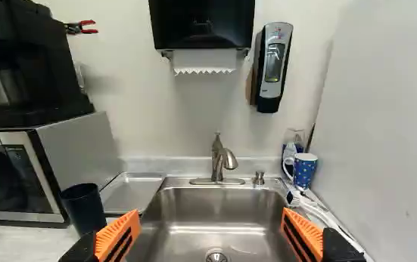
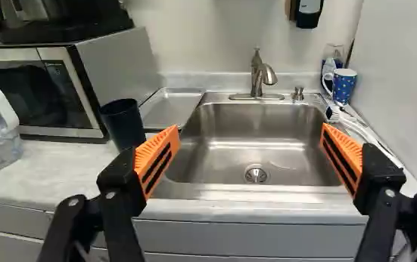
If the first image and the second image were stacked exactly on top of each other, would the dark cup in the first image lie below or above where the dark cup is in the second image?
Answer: below
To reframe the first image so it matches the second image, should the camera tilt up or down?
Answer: down
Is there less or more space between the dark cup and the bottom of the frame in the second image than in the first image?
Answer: more
